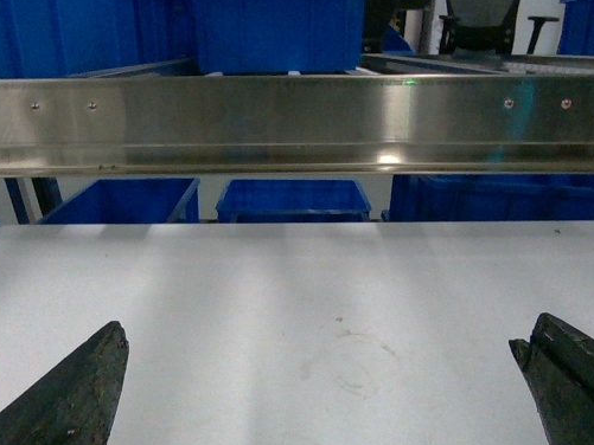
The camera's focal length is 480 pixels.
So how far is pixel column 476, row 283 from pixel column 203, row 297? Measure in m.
0.269 m

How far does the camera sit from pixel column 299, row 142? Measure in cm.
50.0 cm

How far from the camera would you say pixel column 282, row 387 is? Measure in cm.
35.6 cm

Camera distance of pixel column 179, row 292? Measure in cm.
46.0 cm

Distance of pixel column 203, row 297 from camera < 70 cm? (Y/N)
Y

